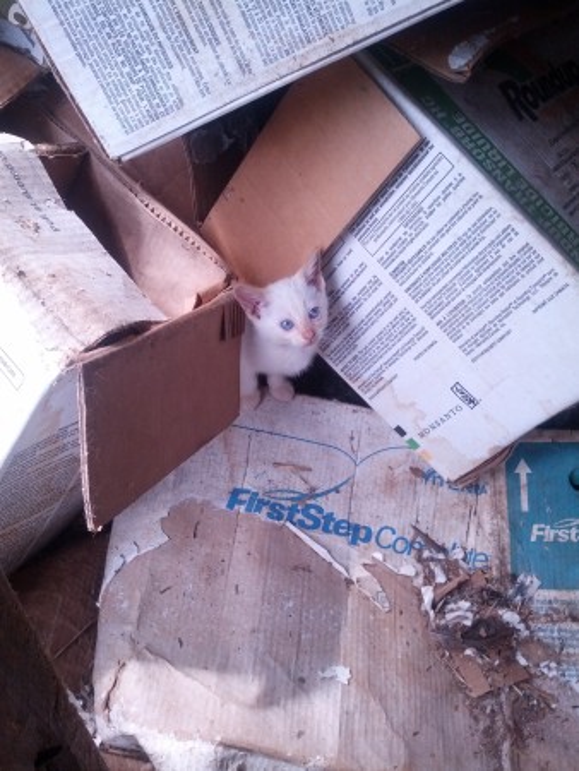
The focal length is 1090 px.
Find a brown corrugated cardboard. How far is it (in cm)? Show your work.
Location: (307, 173)
Edges: (232, 268), (377, 88)
Apparent span = sqrt((377 - 232)^2 + (268 - 88)^2) = 231 px
True span: about 21.0 cm
Distance = focal length * true span / apparent span = 1090 * 21.0 / 231 = 99.1 cm
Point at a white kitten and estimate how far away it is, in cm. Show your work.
Location: (281, 331)
Edges: (252, 406), (316, 256)
Apparent span = sqrt((316 - 252)^2 + (406 - 256)^2) = 163 px
True span: about 15.9 cm
Distance = focal length * true span / apparent span = 1090 * 15.9 / 163 = 106.3 cm
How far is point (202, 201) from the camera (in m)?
1.060
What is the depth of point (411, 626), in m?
1.011
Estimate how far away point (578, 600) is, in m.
1.032
